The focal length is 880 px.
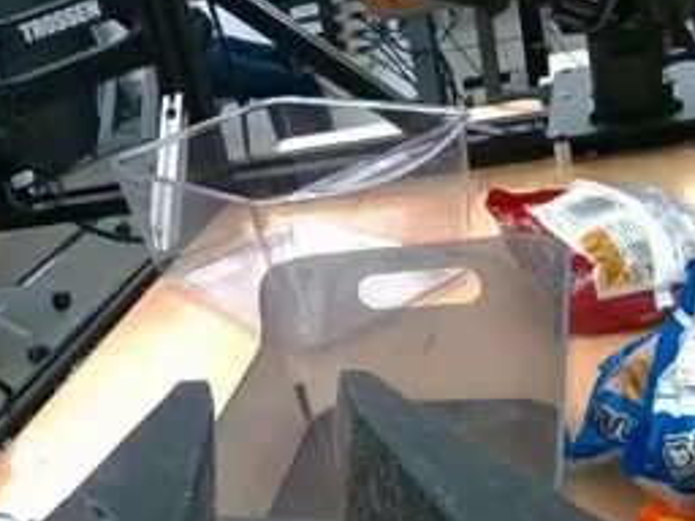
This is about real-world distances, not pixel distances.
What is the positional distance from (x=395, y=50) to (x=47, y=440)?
1734 mm

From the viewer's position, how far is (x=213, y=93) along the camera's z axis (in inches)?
31.65

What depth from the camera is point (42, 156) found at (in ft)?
2.988

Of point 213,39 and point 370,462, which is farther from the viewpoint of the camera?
point 213,39

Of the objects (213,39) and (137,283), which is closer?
(137,283)

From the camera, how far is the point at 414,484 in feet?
0.261

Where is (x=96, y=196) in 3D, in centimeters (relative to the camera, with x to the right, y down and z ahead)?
(-26.1, -6.7, 89.2)

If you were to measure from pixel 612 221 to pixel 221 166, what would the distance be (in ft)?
1.260

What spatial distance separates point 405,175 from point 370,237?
0.132 feet

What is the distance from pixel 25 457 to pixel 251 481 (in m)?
0.148

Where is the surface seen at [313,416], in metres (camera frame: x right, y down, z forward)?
(-0.019, 0.079, 0.455)

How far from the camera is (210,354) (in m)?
0.547

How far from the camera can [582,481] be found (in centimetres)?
37.6

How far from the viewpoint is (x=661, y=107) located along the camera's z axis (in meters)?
0.723

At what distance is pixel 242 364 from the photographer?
0.525 meters

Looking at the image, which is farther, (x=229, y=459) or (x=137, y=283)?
(x=137, y=283)

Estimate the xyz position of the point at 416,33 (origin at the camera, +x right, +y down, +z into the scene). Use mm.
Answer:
(141, -499, 2027)

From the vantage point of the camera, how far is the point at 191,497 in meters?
0.073

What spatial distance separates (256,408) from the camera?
461 mm

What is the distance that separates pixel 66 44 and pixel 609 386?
2.271ft

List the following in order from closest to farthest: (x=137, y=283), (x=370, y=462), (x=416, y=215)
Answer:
(x=370, y=462), (x=416, y=215), (x=137, y=283)

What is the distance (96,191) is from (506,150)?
1.358ft

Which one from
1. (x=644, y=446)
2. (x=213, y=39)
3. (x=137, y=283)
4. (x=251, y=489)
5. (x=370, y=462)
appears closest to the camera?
(x=370, y=462)
